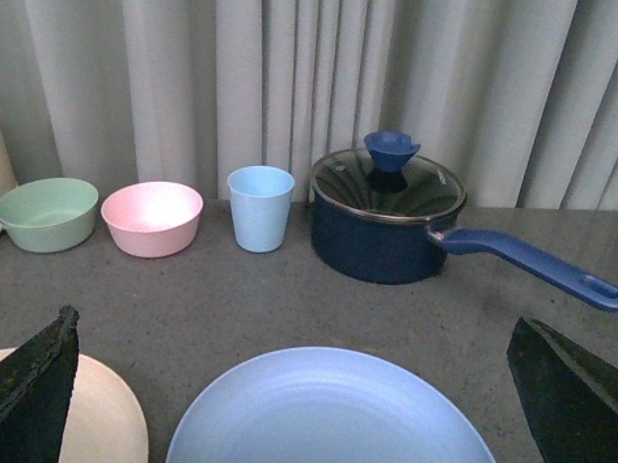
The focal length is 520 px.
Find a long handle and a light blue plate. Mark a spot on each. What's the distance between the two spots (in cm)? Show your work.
Long handle: at (593, 291), depth ≈ 40.9 cm
Light blue plate: at (314, 434), depth ≈ 39.3 cm
Difference in the image plane ≈ 24.7 cm
Depth difference = 40.9 - 39.3 = 1.6 cm
Distance = √(difference in the image plane² + depth difference²) = √(24.7² + 1.6²) = 24.8 cm
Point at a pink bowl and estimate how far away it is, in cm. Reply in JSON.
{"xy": [151, 216], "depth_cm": 66.0}
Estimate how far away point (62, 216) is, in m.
0.663
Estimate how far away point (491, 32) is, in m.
0.605
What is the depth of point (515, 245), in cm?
46.4
